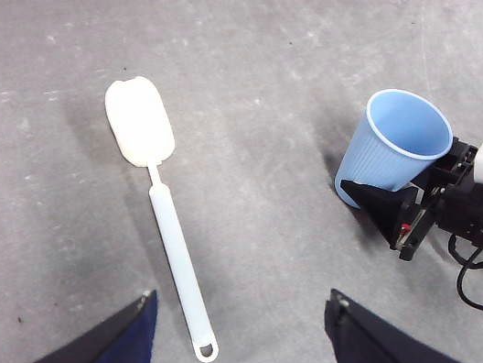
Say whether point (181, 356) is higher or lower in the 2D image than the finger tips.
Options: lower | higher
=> lower
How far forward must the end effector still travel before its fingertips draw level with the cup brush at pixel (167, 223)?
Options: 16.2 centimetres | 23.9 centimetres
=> 23.9 centimetres
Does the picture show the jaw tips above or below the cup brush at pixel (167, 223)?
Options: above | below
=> below
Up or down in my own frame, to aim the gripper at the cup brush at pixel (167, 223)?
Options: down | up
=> down
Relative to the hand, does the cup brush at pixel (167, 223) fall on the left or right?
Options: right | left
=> left
